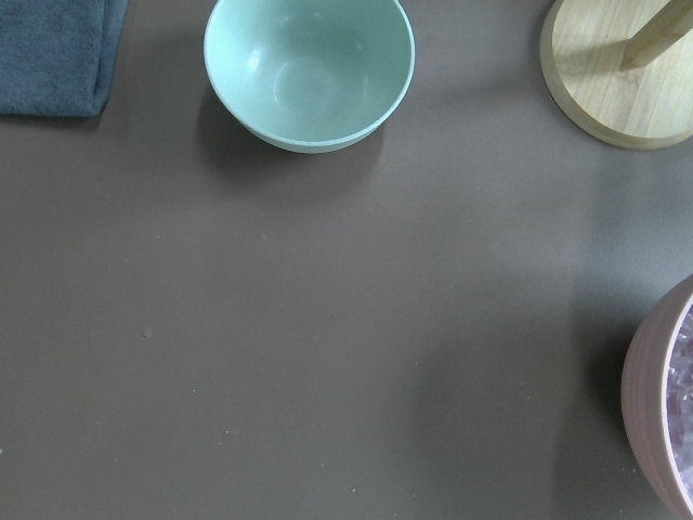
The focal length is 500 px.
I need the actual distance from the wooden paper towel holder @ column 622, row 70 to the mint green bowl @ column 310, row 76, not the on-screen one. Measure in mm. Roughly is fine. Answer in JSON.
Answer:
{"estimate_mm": 239}
